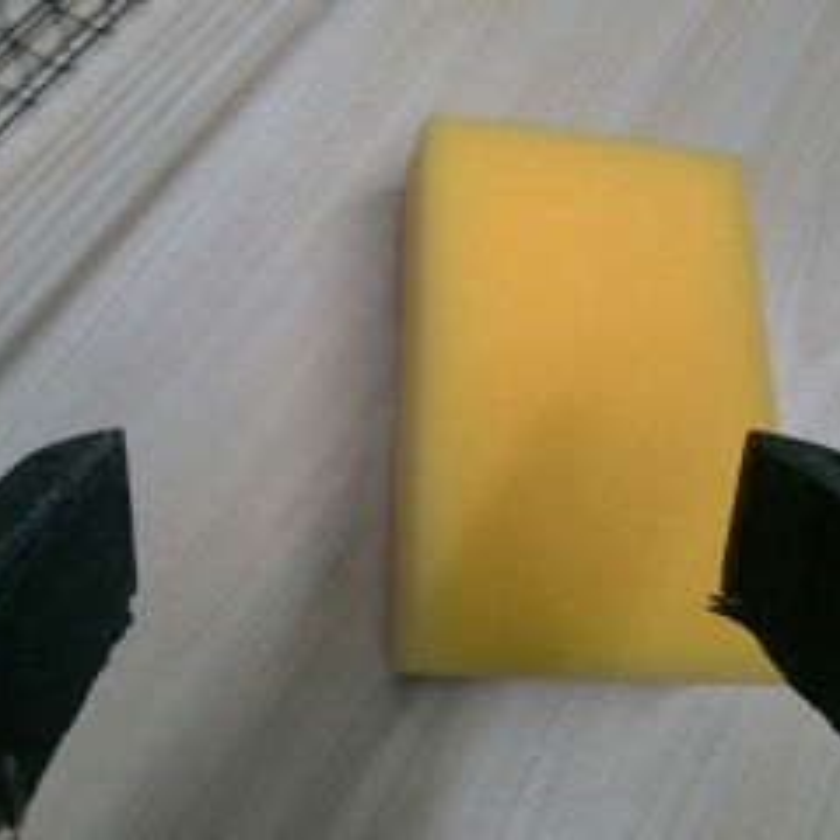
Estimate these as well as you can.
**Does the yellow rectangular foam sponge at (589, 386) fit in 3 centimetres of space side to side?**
no

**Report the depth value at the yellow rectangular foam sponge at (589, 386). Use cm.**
14.3 centimetres.

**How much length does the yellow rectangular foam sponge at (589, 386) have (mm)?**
Maybe 108 millimetres.

